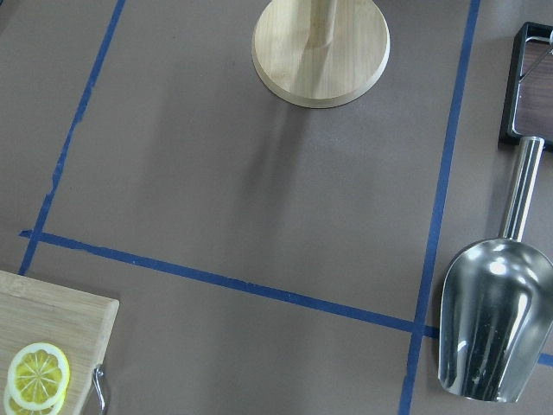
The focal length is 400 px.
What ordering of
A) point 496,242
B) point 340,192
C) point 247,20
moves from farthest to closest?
point 247,20
point 340,192
point 496,242

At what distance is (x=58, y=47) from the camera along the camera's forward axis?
469 millimetres

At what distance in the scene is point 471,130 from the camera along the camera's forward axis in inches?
16.42

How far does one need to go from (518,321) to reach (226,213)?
11.22 inches

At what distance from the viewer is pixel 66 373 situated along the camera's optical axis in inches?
14.64

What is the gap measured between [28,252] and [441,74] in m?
0.480

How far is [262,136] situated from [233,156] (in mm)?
38

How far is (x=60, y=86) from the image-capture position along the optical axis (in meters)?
0.458

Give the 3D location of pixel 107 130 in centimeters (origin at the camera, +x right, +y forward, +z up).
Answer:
(-18.8, 44.3, 8.3)

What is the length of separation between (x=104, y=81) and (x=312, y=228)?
29.0 cm

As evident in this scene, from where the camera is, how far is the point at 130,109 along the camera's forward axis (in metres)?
0.446

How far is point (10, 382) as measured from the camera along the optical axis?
0.369 m

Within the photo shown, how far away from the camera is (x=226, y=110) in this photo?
1.441 feet

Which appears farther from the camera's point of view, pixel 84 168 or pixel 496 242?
pixel 84 168

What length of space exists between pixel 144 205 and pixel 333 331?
0.762 ft

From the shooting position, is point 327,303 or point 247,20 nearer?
point 327,303

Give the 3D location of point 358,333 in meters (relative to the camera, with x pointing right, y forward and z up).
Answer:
(0.077, 0.382, -0.122)

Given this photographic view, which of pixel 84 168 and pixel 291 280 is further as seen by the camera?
pixel 84 168

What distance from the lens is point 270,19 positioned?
44.6 centimetres

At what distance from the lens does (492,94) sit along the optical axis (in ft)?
1.392

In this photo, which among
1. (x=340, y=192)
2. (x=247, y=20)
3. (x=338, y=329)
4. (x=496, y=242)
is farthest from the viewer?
(x=247, y=20)

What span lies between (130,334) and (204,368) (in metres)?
0.082

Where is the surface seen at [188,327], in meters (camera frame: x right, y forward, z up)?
(-0.087, 0.393, -0.119)
